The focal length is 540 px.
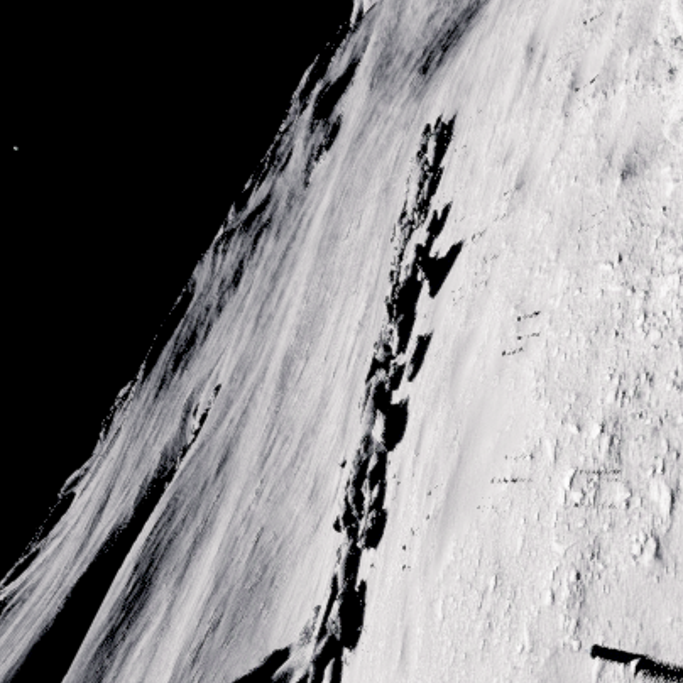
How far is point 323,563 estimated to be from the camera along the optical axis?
729 inches

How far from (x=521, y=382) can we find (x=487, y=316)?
1611 millimetres

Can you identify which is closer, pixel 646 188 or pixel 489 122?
pixel 646 188

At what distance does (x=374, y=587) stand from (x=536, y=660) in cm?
513

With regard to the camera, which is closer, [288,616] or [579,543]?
[579,543]

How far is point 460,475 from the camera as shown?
4.52 metres

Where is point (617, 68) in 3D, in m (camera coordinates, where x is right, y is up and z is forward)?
(2.14, 2.11, 3.88)

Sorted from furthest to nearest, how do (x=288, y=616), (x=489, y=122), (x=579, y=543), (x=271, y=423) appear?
(x=271, y=423) → (x=288, y=616) → (x=489, y=122) → (x=579, y=543)

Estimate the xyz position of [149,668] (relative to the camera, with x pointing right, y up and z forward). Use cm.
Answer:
(-1294, -2241, 4003)

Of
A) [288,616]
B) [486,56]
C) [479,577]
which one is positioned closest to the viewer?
[479,577]

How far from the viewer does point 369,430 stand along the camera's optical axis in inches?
442

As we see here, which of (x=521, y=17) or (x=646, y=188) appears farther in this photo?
(x=521, y=17)

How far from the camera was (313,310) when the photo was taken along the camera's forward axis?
1754 inches

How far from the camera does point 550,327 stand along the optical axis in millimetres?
3598

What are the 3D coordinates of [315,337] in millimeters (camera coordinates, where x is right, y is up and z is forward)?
(-1710, 390, 39713)

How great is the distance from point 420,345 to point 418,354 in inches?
5.3

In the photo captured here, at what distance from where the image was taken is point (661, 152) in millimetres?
2789

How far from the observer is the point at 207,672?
25.7 meters

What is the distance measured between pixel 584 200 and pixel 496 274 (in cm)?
184

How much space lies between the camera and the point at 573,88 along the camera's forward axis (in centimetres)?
489

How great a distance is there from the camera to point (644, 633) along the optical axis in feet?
6.11

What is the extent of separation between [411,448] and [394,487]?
36.3 inches

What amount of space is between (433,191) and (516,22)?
5077mm
